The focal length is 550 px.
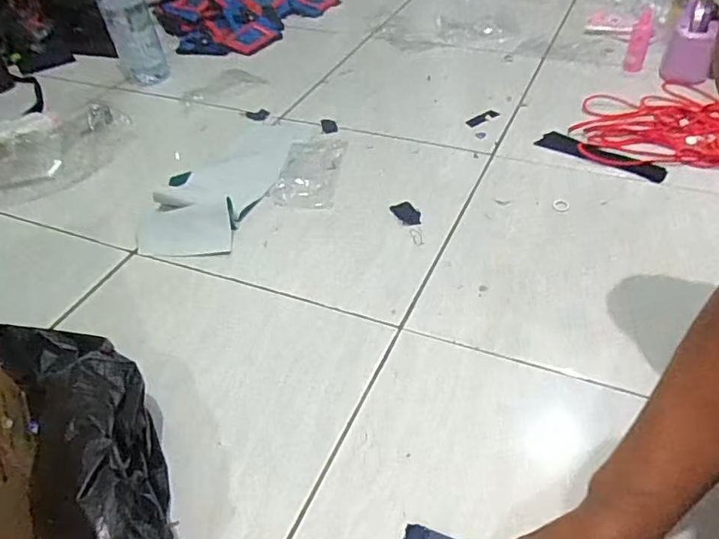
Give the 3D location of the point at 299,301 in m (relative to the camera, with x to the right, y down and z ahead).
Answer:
(-0.073, 0.041, 0.680)

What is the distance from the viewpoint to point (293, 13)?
1.33m

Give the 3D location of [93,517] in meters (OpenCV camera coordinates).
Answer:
(-0.178, 0.167, 0.370)

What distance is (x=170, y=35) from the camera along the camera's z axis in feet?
4.21

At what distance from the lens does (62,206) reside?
0.88 m

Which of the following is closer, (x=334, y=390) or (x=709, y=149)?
(x=334, y=390)

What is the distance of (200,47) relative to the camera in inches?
48.56

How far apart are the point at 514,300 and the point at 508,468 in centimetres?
22.4

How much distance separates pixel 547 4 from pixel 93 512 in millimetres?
1417

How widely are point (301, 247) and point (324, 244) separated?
0.03 metres

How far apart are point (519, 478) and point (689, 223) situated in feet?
1.53

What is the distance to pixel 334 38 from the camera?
130.2 cm

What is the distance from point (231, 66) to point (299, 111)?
24.5 cm

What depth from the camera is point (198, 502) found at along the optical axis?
0.50m

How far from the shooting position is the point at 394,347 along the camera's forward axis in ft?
2.02

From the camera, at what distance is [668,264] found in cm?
67.4

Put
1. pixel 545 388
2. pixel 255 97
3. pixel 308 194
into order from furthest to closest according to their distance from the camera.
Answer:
pixel 255 97, pixel 308 194, pixel 545 388

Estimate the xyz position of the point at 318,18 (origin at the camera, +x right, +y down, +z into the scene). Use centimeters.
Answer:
(-9.6, -59.6, 135.0)

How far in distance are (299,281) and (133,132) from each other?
47.6cm

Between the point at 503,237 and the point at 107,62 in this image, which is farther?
the point at 107,62

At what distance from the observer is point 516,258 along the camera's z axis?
2.322ft

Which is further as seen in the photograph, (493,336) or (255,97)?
(255,97)

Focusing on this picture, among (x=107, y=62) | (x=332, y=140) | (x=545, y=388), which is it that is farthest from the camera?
(x=107, y=62)
